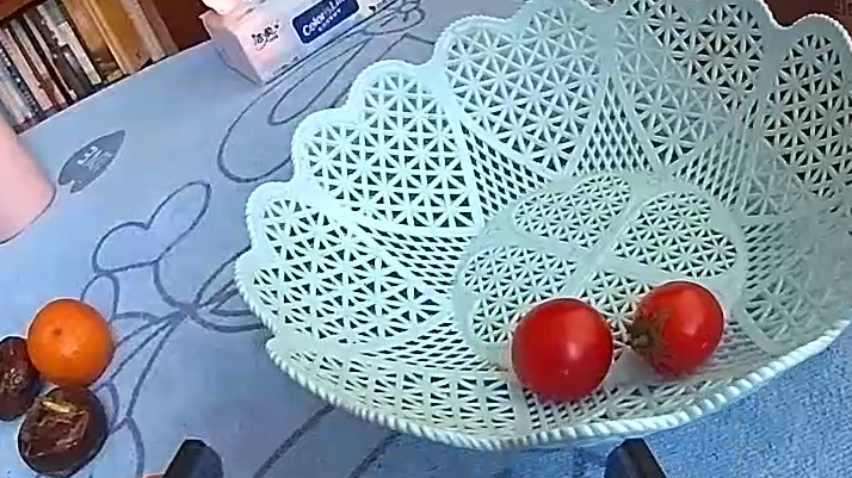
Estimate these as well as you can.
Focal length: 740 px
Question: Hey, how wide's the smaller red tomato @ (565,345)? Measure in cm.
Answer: 2.9 cm

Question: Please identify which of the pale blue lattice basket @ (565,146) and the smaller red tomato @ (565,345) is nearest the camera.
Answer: the smaller red tomato

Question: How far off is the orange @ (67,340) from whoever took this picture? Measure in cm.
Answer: 29.2 cm

